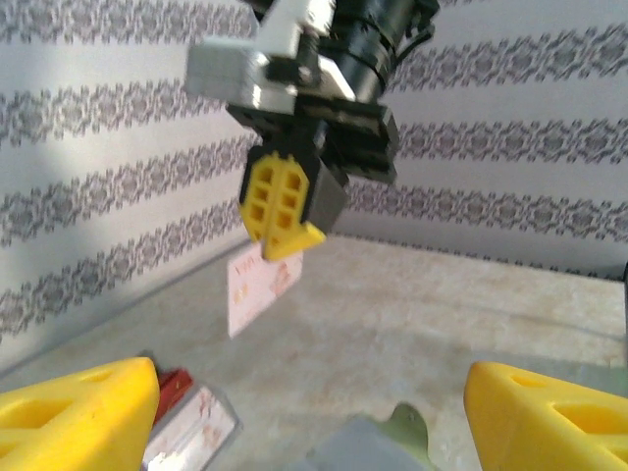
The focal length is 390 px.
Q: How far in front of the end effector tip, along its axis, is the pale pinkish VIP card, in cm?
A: ~13.4 cm
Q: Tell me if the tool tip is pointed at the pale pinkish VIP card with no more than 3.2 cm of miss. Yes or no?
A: no
